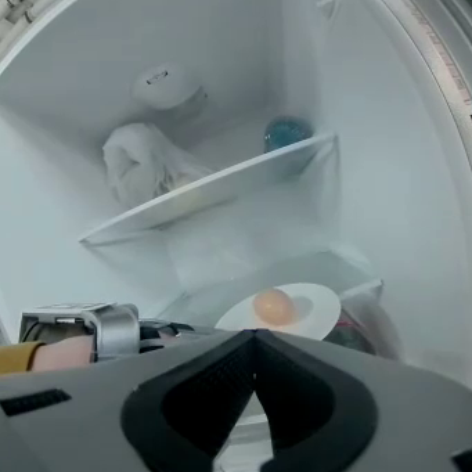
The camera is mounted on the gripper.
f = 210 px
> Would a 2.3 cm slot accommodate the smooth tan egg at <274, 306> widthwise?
no
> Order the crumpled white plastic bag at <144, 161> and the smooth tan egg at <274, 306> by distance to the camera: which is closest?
smooth tan egg
